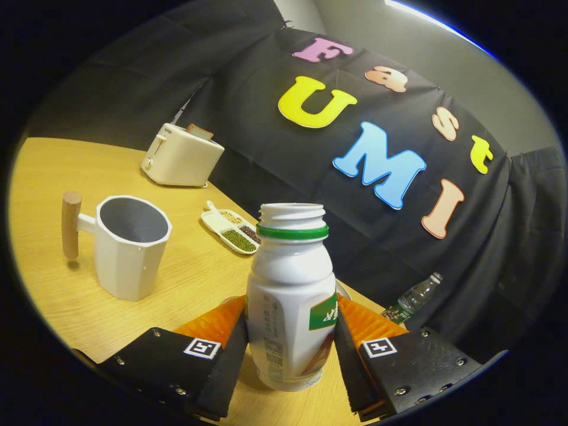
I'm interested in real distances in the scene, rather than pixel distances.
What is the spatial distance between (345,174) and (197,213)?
21.71 inches

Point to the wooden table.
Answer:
(87, 171)

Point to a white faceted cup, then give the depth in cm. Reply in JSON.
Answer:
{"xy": [130, 245], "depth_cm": 11.1}

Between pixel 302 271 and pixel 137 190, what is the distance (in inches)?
18.07

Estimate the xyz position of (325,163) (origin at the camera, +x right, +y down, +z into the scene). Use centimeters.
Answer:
(16.0, -22.5, 73.2)

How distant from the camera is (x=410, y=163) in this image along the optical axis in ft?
2.156

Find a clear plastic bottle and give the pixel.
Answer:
(412, 299)

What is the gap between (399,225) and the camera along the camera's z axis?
67.5 centimetres

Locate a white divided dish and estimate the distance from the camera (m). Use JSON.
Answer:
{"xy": [230, 231], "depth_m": 0.438}

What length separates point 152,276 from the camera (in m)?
0.155

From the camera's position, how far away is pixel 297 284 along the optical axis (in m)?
0.090

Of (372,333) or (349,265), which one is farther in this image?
(349,265)

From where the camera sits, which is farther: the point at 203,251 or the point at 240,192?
the point at 240,192

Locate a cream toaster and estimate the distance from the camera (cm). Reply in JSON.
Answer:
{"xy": [183, 157], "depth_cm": 44.1}

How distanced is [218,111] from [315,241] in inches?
40.22

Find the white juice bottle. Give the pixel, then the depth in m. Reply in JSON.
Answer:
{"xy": [291, 296], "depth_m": 0.088}

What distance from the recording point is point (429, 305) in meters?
0.586

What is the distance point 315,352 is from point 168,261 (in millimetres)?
247

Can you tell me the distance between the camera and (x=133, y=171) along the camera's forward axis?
42.6cm

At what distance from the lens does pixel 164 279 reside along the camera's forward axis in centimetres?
20.8

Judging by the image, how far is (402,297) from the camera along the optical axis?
314 millimetres

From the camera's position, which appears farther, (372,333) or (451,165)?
(451,165)

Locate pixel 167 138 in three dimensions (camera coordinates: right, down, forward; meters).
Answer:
(-0.298, -0.220, 0.393)
